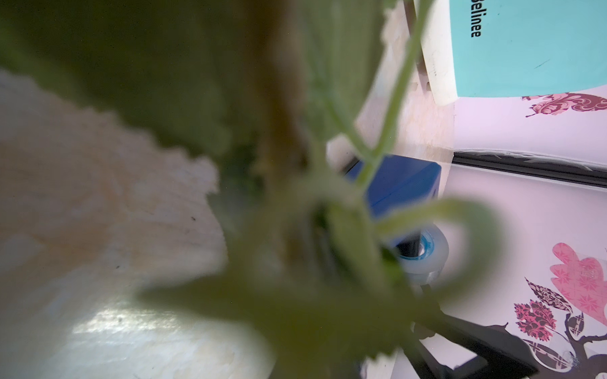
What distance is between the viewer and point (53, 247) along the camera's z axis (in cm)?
6.8

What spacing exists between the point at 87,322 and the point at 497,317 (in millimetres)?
847

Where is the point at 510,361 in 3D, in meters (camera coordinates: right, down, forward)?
(0.110, 0.086, 0.119)

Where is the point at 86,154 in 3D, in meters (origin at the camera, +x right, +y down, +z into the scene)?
(-0.064, -0.010, 0.069)

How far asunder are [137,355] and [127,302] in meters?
0.024

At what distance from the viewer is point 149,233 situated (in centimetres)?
8.7

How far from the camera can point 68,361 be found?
3.05 inches

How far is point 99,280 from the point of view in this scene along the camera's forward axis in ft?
0.258

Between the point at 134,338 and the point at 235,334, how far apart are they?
56mm

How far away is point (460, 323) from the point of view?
13.1 cm

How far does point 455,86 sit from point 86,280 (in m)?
0.358

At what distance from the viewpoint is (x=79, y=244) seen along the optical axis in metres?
0.073

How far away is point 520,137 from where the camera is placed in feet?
2.073

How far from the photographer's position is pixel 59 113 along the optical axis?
63mm

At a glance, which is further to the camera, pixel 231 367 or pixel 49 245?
pixel 231 367

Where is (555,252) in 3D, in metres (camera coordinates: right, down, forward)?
(0.682, 0.160, 0.593)

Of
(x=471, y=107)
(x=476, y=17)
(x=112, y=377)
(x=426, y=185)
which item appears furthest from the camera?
(x=471, y=107)

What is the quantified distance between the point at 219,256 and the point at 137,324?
0.037m

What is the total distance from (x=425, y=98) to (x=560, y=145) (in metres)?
0.594

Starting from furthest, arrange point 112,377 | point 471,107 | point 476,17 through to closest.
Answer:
point 471,107, point 476,17, point 112,377

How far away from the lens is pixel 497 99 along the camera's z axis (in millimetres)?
554

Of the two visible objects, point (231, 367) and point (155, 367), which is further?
point (231, 367)

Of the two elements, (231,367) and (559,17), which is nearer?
(231,367)
